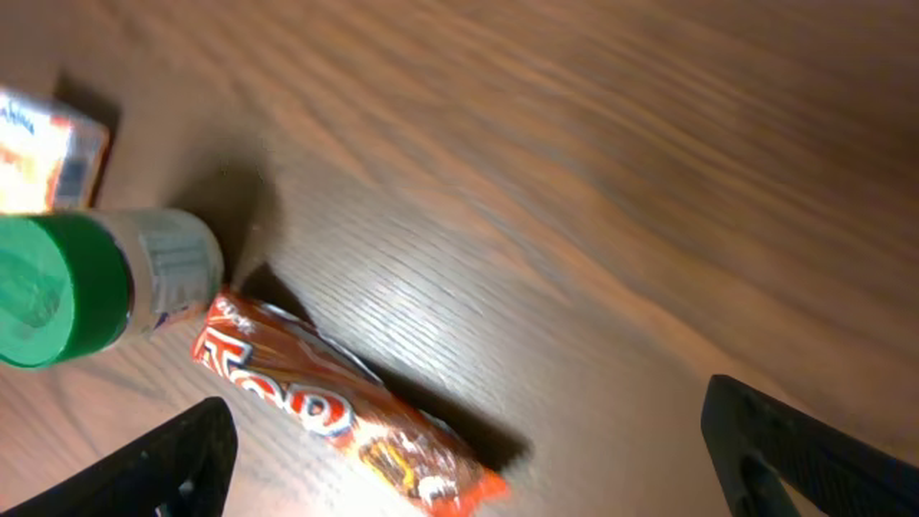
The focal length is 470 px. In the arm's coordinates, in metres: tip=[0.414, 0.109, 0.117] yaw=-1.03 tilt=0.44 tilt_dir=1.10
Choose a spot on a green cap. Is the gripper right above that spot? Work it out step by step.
Green cap: at (65, 277)
Going straight down, the gripper lands at: (522, 315)
Offset right in the image ≈ -0.174 m
Offset up in the image ≈ 0.019 m
Image right, in the arm's axes = (cos(yaw), sin(yaw)) = (cos(-1.03), sin(-1.03)) = (0.515, -0.857)
Image up, in the arm's axes = (-sin(yaw), cos(yaw)) = (0.857, 0.515)
Move = offset right × image right + offset up × image up = -0.174 × (0.515, -0.857) + 0.019 × (0.857, 0.515) = (-0.073, 0.159) m
New position = tip + move = (0.414, 0.109) + (-0.073, 0.159) = (0.341, 0.268) m
Distance to move = √((-0.073)² + 0.159²) = 0.175 m
Lined up (within 0.02 m)? 0.175 ≥ 0.02, so no
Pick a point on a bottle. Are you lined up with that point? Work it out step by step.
Bottle: at (112, 273)
Going straight down, the gripper lands at: (522, 315)
Offset right in the image ≈ -0.168 m
Offset up in the image ≈ 0.020 m
Image right, in the arm's axes = (cos(yaw), sin(yaw)) = (cos(-1.03), sin(-1.03)) = (0.515, -0.857)
Image up, in the arm's axes = (-sin(yaw), cos(yaw)) = (0.857, 0.515)
Move = offset right × image right + offset up × image up = -0.168 × (0.515, -0.857) + 0.020 × (0.857, 0.515) = (-0.069, 0.154) m
New position = tip + move = (0.414, 0.109) + (-0.069, 0.154) = (0.345, 0.263) m
Distance to move = √((-0.069)² + 0.154²) = 0.169 m
Lined up (within 0.02 m)? 0.169 ≥ 0.02, so no
